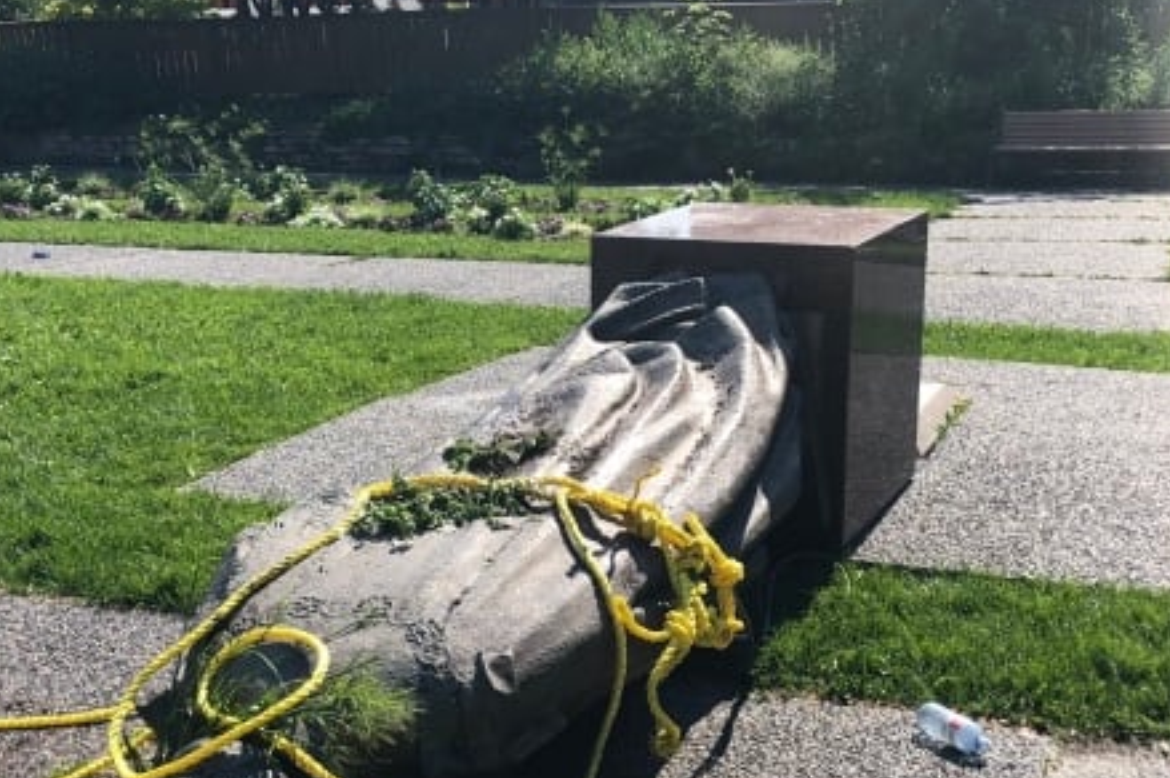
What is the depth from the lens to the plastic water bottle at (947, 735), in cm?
438.3
